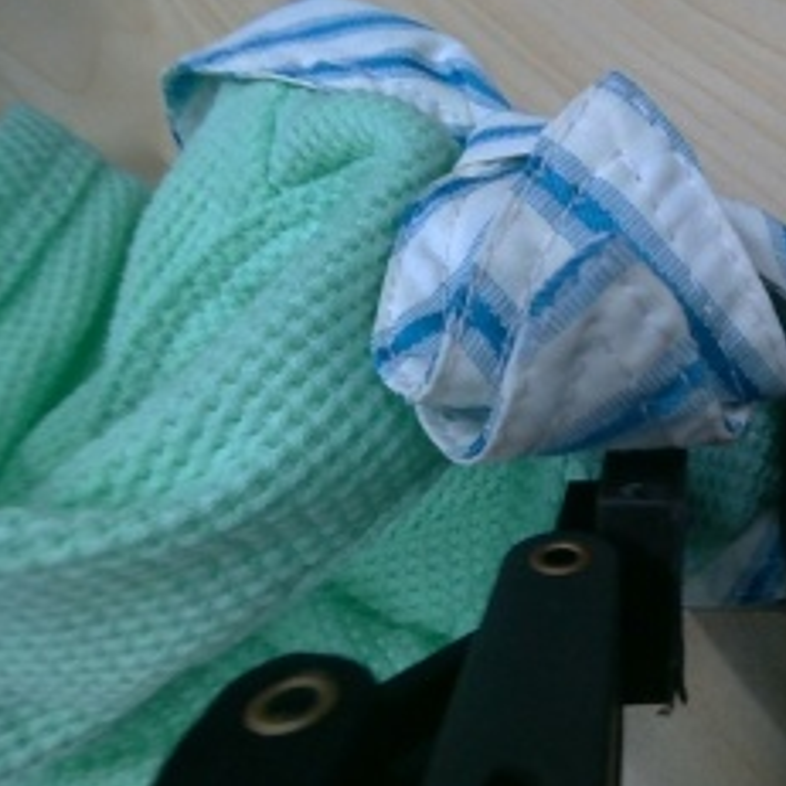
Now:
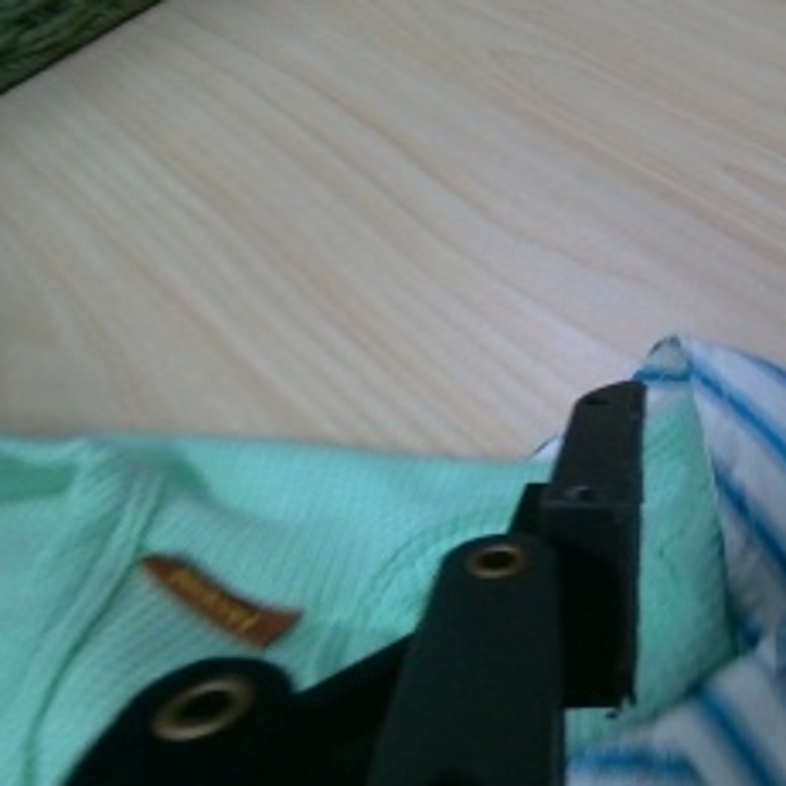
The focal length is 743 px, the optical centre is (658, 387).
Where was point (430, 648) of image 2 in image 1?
on the gripper
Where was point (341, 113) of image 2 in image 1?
out of view
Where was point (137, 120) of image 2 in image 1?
out of view
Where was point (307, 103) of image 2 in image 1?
out of view
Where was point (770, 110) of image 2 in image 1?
out of view
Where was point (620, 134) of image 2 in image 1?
out of view
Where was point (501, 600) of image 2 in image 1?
on the gripper
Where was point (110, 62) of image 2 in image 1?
out of view
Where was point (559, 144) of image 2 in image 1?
out of view
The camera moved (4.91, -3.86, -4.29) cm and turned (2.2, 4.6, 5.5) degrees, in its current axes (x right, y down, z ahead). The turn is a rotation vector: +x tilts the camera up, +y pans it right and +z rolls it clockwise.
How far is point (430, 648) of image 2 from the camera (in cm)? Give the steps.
In image 1: it moves with the camera, so can't triangulate
Depth by eye ≈ 5.7 cm
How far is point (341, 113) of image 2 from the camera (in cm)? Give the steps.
In image 1: out of view, so can't triangulate
Depth by eye ≈ 24.7 cm
